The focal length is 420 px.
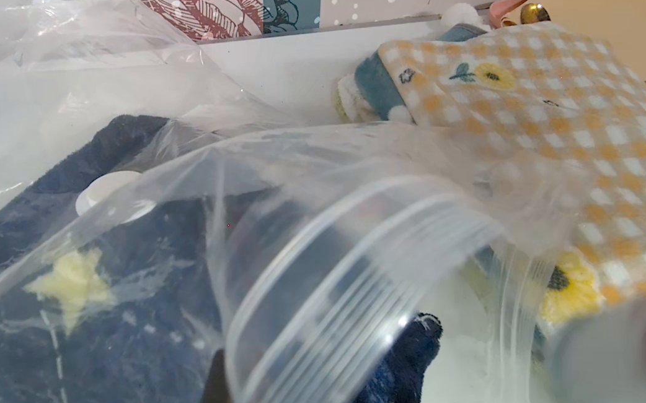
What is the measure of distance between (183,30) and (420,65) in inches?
13.16

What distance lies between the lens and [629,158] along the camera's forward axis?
0.39 metres

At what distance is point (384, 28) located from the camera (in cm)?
61.2

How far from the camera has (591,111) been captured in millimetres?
418

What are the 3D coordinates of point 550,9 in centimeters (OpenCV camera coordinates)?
(31.9, -26.5, 65.2)

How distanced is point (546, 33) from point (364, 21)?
0.26 metres

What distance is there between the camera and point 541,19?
631 millimetres

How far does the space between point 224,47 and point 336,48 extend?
154mm

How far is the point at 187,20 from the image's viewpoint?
1.765ft

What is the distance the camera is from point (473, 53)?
1.423ft

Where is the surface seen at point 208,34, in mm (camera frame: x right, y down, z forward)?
(-167, -230, 566)

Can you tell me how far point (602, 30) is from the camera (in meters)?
0.65

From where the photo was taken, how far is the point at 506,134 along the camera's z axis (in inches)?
15.57

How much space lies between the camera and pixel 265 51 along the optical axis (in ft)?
1.78

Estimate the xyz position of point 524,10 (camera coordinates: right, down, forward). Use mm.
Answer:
(279, -258, 633)
